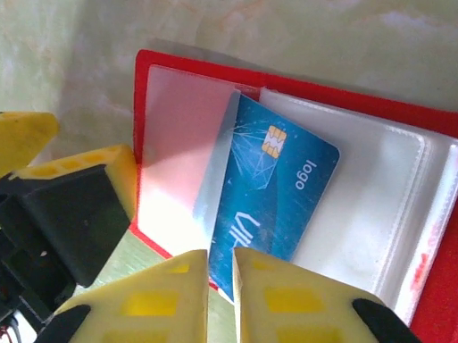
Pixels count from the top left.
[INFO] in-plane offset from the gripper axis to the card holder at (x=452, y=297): Right by 7.3 cm and down by 2.1 cm
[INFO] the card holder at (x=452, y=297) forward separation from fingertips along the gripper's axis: 0.7 cm
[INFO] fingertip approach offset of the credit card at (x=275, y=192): 4.4 cm
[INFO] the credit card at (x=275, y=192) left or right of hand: Right
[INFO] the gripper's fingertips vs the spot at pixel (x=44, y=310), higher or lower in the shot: Higher
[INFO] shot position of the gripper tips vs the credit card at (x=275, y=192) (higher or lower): Lower
